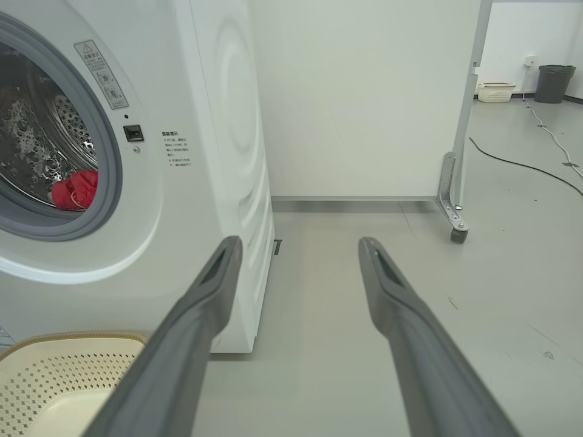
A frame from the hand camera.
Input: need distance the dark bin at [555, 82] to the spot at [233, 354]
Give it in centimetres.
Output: Approximately 311 cm.
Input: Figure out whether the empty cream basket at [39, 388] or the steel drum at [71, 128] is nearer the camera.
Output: The empty cream basket.
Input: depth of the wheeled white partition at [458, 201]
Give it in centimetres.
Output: Approximately 101 cm.
